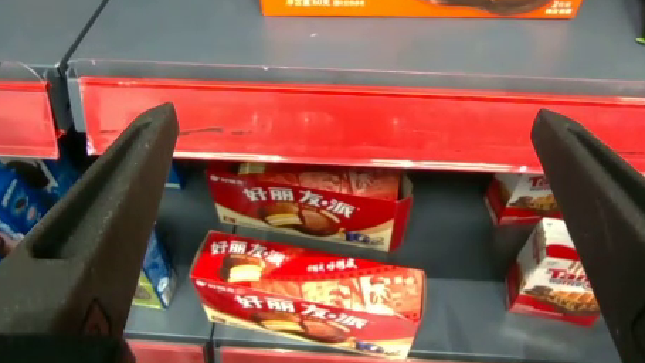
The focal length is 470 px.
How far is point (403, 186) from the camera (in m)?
0.576
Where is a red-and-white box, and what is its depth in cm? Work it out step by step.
Location: (338, 302)
Edge pixels: (191, 273), (421, 317)
Size in the image = sqrt((421 - 191)^2 + (317 - 273)^2) = 234 px
Actual size: about 24.4 cm
Distance from the camera = focal length * actual size / size in the image = 470 * 24.4 / 234 = 49.0 cm
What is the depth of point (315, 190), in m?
0.569
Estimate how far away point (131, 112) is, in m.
0.239
